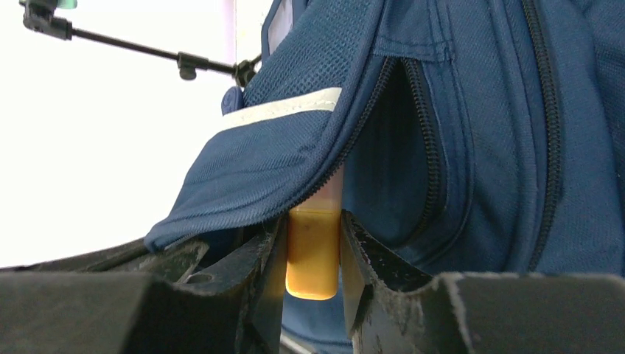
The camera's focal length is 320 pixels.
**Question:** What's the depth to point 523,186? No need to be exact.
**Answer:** Approx. 10 centimeters

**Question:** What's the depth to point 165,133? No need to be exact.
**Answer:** Approx. 65 centimeters

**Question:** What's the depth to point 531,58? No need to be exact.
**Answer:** Approx. 11 centimeters

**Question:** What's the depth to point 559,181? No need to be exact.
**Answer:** Approx. 10 centimeters

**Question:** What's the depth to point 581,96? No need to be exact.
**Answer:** Approx. 11 centimeters

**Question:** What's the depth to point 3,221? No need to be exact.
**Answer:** Approx. 49 centimeters

